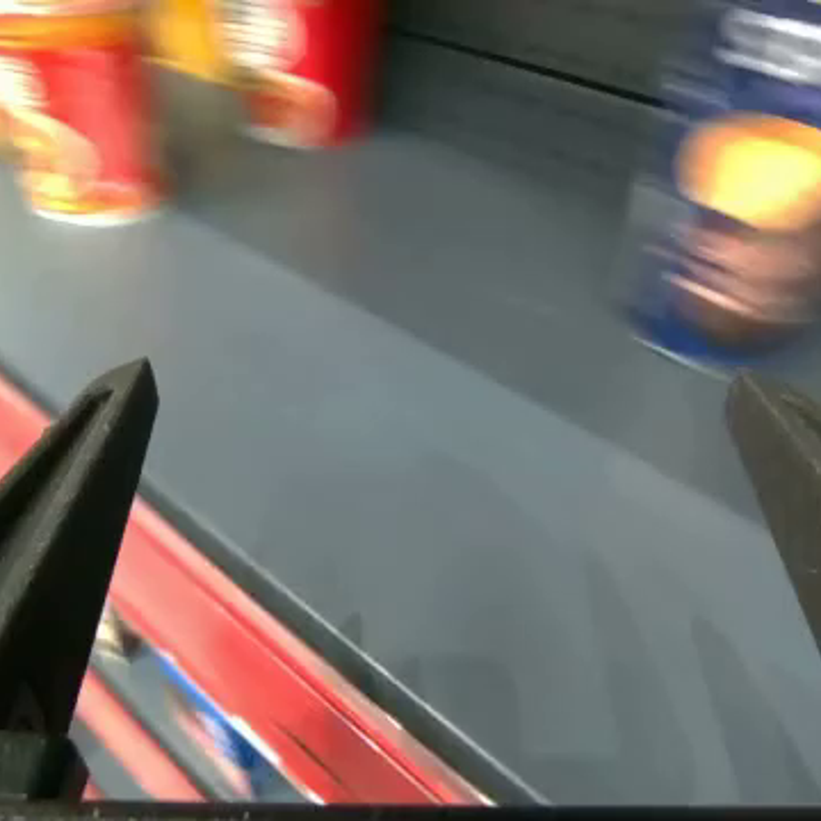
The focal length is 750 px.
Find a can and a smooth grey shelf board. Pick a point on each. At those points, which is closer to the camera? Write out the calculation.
Can: pixel (297, 42), depth ≈ 41.3 cm
Smooth grey shelf board: pixel (434, 443), depth ≈ 28.6 cm
Compare the depths: 28.6 < 41.3
Closer: smooth grey shelf board
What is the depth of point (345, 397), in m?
0.302
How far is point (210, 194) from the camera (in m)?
0.415
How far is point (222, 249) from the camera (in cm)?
37.7
